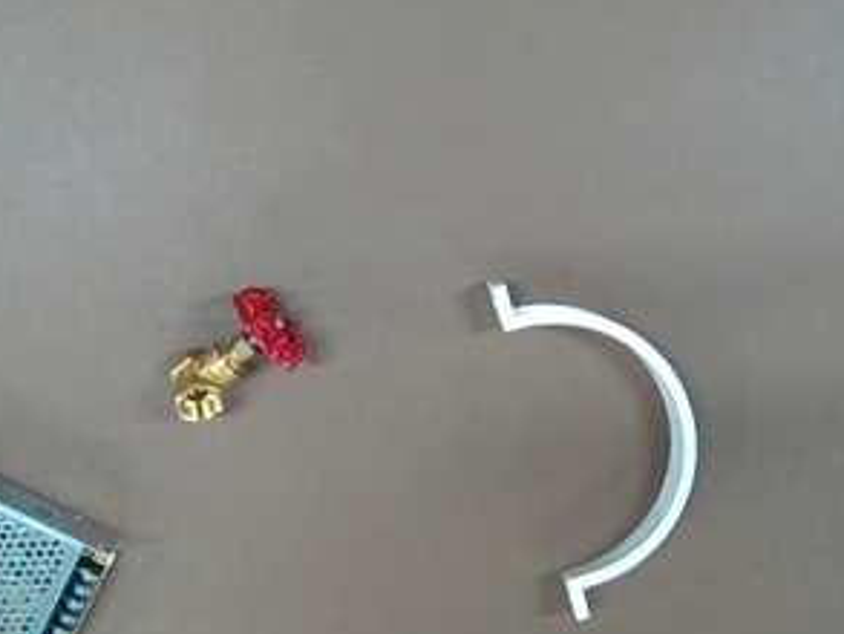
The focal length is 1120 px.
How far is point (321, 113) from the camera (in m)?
0.61
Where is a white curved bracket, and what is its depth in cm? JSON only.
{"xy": [687, 448], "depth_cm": 62.4}
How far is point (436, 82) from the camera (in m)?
0.61
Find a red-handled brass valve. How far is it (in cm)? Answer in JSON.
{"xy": [205, 370], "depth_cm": 59.6}
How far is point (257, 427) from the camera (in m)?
0.63
